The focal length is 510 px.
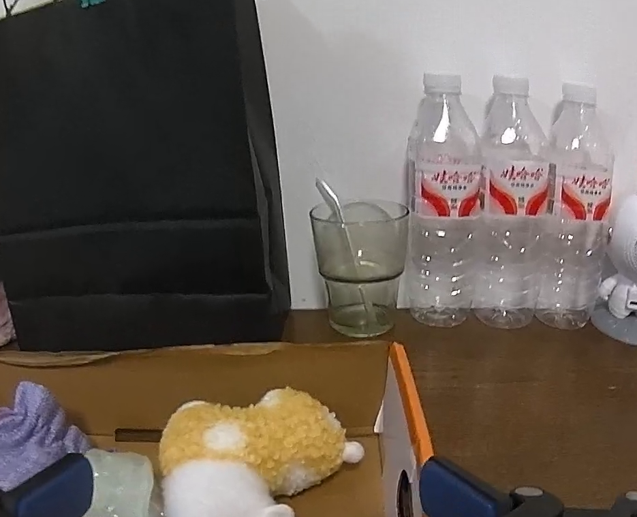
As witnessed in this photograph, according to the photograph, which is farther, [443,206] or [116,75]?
[443,206]

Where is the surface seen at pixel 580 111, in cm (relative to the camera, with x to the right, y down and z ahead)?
(23.3, -13.7, 39.5)

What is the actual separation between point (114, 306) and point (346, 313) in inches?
8.03

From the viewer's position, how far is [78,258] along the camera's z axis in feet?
1.310

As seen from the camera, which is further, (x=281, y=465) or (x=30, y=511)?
(x=281, y=465)

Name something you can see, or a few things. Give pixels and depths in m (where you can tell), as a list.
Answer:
- glass (360, 271)
- desk (597, 393): 0.350 m
- plush toy (249, 461): 0.233 m

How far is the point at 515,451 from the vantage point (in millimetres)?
299

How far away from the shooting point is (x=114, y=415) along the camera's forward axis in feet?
1.044

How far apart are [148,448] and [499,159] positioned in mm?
355

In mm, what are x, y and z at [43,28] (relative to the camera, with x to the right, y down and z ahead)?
(-216, -200, 344)

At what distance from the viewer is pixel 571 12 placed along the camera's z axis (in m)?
0.393

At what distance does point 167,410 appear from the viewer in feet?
1.035

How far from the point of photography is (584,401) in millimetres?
342

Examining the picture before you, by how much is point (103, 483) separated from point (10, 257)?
289 millimetres

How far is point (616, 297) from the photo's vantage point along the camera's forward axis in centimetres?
43.8

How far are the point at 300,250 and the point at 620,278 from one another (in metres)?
0.322

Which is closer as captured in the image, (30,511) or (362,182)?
(30,511)

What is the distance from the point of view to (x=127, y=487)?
20.6 centimetres
